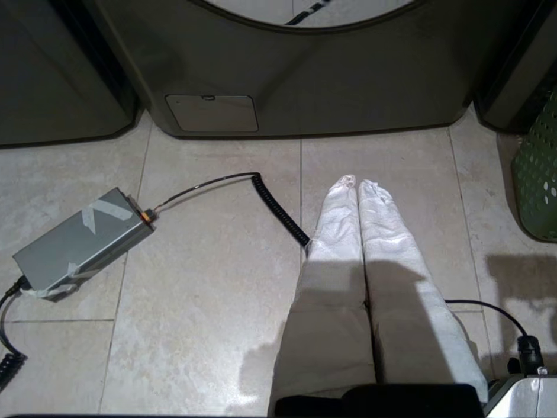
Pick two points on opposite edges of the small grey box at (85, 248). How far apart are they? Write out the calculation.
True size ≈ 11.1 cm
Endpoints: (66, 219), (100, 269)
Size in the image = sqrt((100 - 66)^2 + (269 - 219)^2) = 60 px
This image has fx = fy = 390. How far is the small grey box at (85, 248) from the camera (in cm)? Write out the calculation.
Distance = focal length * true size / size in the image = 390 * 11.1 / 60 = 72.2 cm
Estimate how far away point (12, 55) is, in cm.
61.7
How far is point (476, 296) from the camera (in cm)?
71.8
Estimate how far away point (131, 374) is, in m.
0.661
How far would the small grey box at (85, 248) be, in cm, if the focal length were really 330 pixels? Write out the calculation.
Distance = focal length * true size / size in the image = 330 * 11.1 / 60 = 61.0 cm
